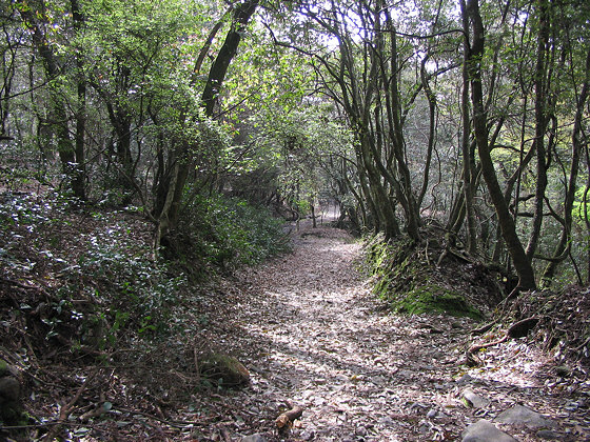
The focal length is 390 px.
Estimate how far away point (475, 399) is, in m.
3.91
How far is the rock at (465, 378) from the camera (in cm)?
458.6
